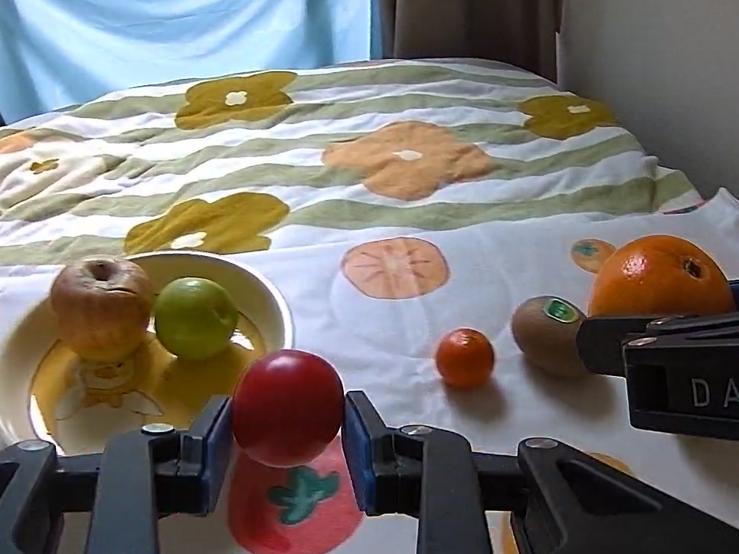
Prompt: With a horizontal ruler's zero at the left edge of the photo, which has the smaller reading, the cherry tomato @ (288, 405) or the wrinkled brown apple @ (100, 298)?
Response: The wrinkled brown apple.

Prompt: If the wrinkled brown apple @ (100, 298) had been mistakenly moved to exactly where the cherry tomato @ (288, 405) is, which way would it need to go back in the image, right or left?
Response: Left.

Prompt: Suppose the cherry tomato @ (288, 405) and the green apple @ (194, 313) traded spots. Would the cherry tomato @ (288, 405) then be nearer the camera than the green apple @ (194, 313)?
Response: No.

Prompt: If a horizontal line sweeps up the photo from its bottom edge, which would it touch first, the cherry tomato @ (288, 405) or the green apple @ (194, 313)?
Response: The cherry tomato.

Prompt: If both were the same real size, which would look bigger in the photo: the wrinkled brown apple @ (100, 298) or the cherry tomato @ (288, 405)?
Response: The cherry tomato.

